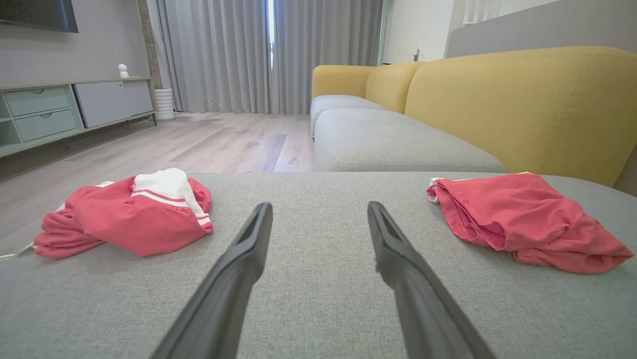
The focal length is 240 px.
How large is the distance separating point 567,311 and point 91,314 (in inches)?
16.58

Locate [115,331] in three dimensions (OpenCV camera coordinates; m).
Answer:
(-0.163, 0.114, 0.187)

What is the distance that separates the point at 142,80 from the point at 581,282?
316.2cm

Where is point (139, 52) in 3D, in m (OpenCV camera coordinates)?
(-2.077, -1.597, 2.724)

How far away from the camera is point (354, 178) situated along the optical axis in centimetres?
46.3

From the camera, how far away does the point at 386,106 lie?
1.96 meters

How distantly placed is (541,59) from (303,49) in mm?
3196

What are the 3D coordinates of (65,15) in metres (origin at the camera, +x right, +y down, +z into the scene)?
(-1.984, -1.373, 1.757)

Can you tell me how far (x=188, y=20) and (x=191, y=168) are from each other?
278.8 centimetres

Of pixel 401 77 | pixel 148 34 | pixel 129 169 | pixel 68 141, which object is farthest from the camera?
pixel 148 34

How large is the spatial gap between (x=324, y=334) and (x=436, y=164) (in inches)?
25.19

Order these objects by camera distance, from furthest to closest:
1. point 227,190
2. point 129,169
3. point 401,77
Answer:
point 401,77 > point 129,169 > point 227,190

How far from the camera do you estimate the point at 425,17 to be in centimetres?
199.9

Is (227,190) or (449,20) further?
(449,20)

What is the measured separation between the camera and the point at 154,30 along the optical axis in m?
2.98

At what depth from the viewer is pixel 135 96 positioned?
227.1 cm

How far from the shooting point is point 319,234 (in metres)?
0.29

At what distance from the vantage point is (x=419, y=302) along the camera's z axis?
0.07 meters

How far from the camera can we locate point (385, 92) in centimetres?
203.9

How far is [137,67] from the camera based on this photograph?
2715 mm

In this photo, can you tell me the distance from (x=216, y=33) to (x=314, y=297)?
3.96 meters

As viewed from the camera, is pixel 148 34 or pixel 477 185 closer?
pixel 477 185

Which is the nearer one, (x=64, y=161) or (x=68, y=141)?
(x=64, y=161)
